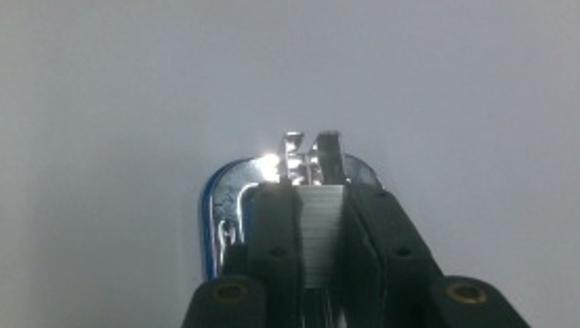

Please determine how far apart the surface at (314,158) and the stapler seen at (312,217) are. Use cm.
around 1.2 centimeters
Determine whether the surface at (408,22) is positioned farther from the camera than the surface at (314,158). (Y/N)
Y
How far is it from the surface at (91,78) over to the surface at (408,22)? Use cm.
around 12.1 centimeters
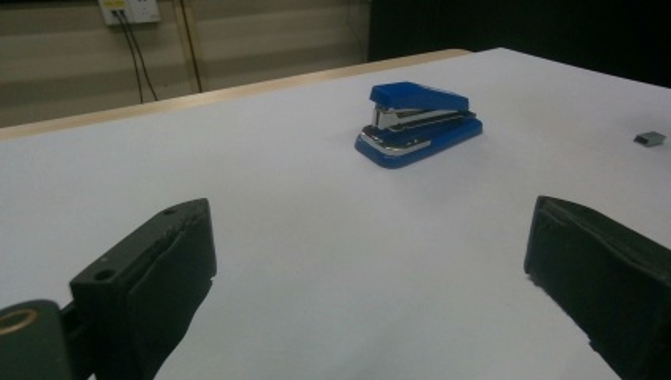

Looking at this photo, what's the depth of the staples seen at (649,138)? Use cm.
around 33.8 centimeters
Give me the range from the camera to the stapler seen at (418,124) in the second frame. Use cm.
around 31.2 centimeters
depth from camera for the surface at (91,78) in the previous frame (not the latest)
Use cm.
around 15.8 centimeters
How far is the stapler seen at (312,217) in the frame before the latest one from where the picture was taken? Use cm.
around 9.2 centimeters
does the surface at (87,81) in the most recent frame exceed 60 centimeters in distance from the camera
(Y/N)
Y
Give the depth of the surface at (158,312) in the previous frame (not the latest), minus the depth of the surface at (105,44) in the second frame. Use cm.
-102.5 centimeters
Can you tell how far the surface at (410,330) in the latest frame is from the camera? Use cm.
around 17.6 centimeters
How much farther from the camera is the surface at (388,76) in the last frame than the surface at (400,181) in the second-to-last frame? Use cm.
33.1 centimeters
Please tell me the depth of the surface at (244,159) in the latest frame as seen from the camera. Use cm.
around 30.9 centimeters
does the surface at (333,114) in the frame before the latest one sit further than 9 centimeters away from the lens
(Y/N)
Y
